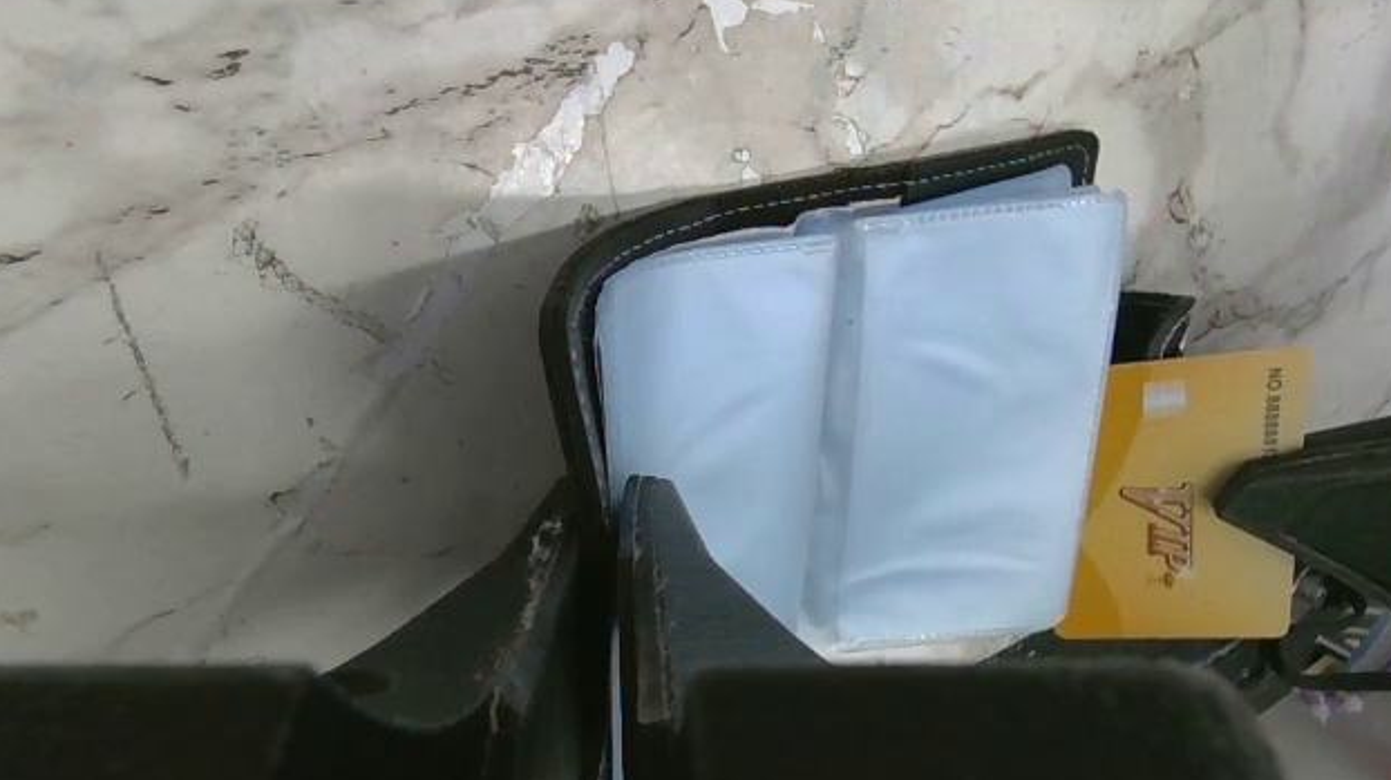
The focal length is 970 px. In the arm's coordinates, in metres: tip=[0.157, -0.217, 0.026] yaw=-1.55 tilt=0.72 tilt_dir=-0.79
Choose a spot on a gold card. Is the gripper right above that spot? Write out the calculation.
Gold card: pixel (1177, 577)
Where the gripper would land: (564, 455)
Error right in the image ≈ 0.143 m
Error up in the image ≈ -0.058 m
Image right, in the arm's axes = (cos(yaw), sin(yaw)) = (cos(-1.55), sin(-1.55)) = (0.021, -1.000)
Image up, in the arm's axes = (-sin(yaw), cos(yaw)) = (1.000, 0.021)
Move = error right * image right + error up * image up = 0.143 * (0.021, -1.000) + (-0.058) * (1.000, 0.021) = (-0.055, -0.144) m
New position = tip + move = (0.157, -0.217) + (-0.055, -0.144) = (0.102, -0.361) m
Distance to move = sqrt((-0.055)^2 + (-0.144)^2) = 0.154 m
Lined up (within 0.02 m)? 0.154 >= 0.02, so no
